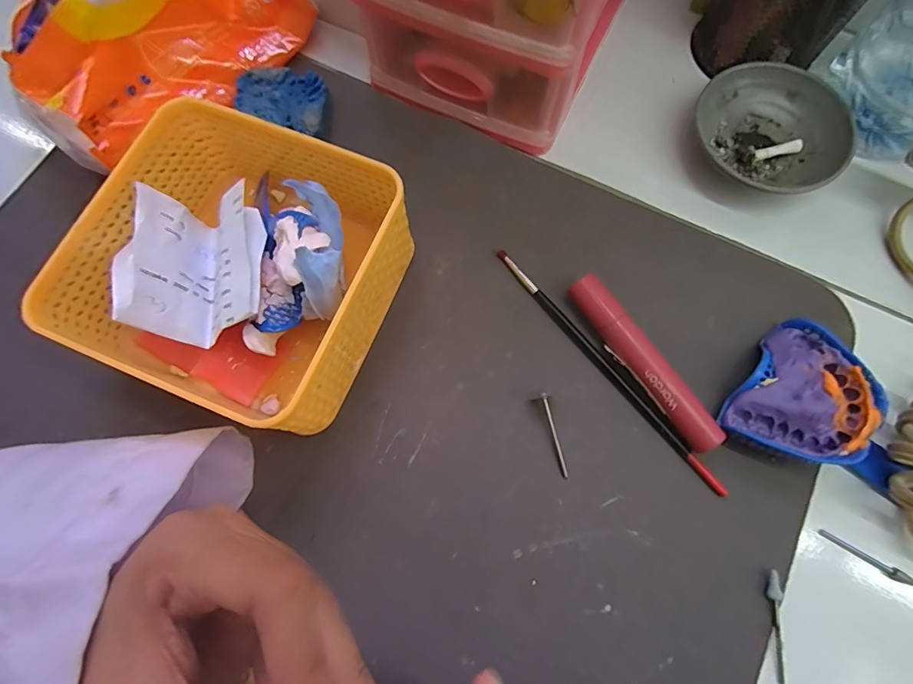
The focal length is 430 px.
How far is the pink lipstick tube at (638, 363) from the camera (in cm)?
22.8
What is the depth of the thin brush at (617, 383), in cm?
23.5
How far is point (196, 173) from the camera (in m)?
0.186
